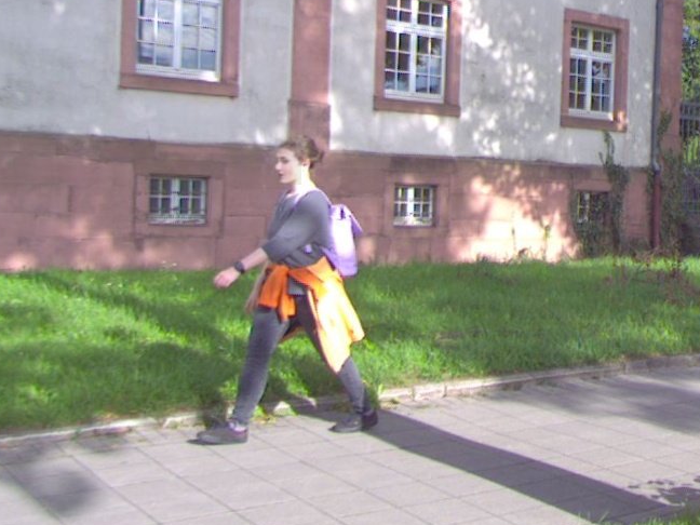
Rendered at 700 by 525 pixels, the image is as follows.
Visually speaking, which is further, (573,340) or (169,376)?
(573,340)

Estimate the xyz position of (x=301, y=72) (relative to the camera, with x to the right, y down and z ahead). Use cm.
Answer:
(-65, -267, 1602)

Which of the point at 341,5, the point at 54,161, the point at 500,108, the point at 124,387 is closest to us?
the point at 124,387

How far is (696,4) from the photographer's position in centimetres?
4195

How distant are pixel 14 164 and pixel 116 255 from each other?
5.41 feet

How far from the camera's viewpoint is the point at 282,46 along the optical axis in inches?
625

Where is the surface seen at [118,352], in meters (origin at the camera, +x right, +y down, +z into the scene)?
(-1.37, 0.52, 7.10)

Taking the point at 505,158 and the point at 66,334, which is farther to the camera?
the point at 505,158

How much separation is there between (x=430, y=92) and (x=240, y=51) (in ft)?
10.8

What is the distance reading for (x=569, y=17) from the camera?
1837cm

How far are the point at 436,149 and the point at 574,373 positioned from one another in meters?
10.1

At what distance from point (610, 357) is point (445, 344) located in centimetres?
123

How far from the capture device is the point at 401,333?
27.7 feet

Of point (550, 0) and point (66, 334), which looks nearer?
point (66, 334)

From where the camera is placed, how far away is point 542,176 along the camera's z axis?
18.2 meters

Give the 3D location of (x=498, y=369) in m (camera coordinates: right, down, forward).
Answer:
(1.00, 0.70, 7.22)

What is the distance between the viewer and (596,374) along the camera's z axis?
7.46 metres

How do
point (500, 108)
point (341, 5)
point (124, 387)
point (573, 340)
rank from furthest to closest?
point (500, 108) → point (341, 5) → point (573, 340) → point (124, 387)

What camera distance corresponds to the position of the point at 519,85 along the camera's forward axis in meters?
18.0

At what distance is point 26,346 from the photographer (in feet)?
24.4

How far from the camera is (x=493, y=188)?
700 inches

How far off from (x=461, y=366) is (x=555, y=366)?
0.70 m

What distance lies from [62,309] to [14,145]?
5.86 metres
